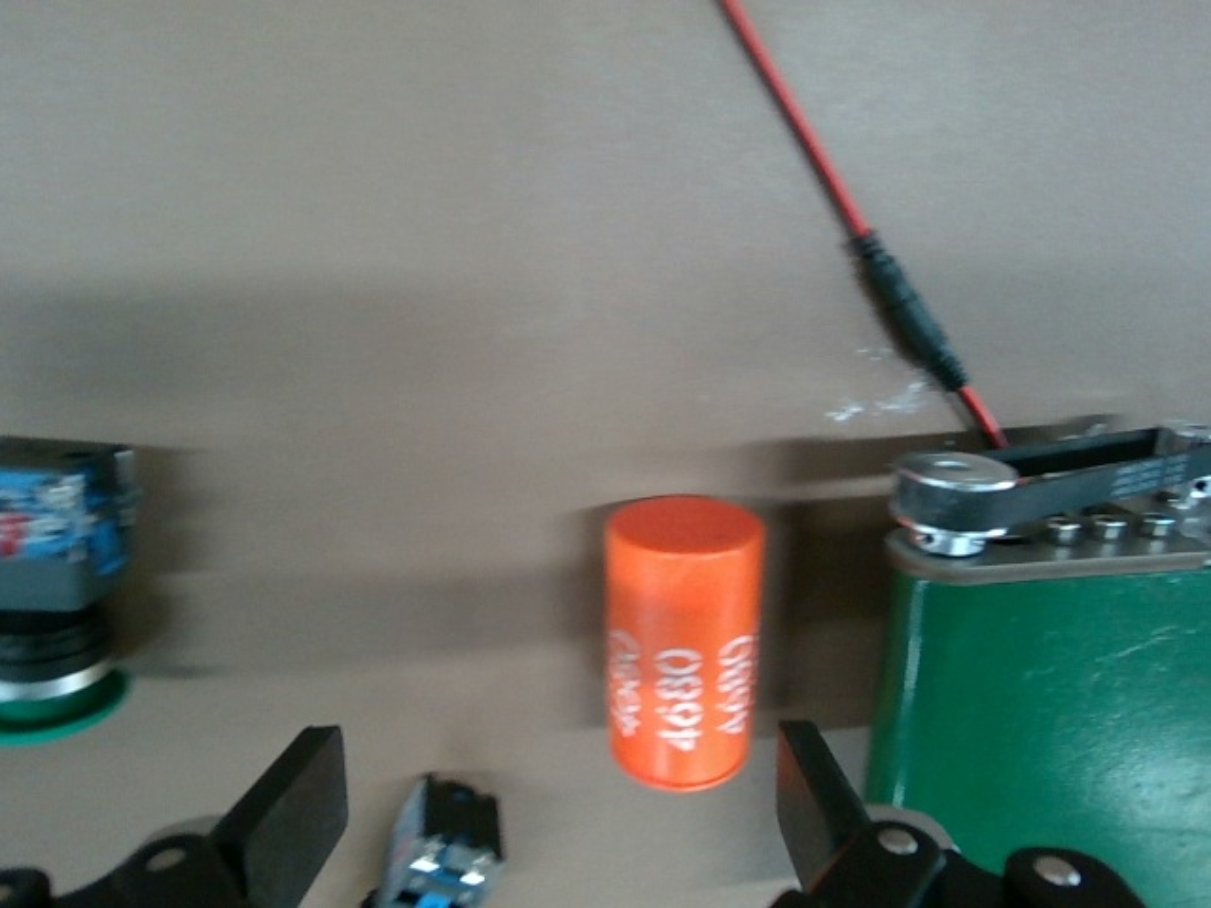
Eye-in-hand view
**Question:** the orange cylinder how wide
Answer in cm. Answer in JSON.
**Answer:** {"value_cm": 4.4}

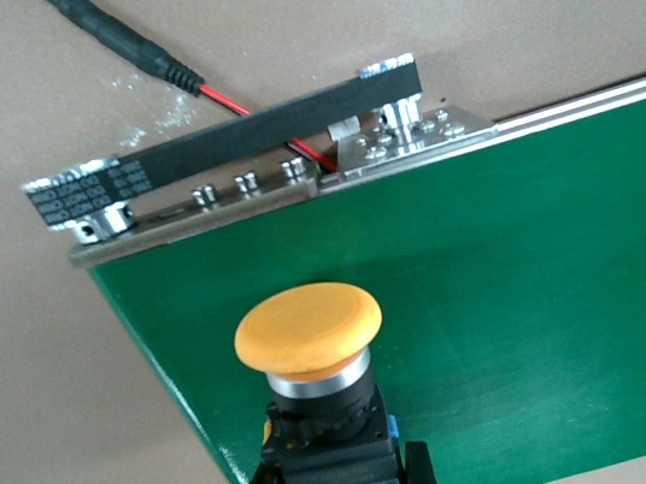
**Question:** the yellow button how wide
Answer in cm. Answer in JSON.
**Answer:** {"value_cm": 3.9}

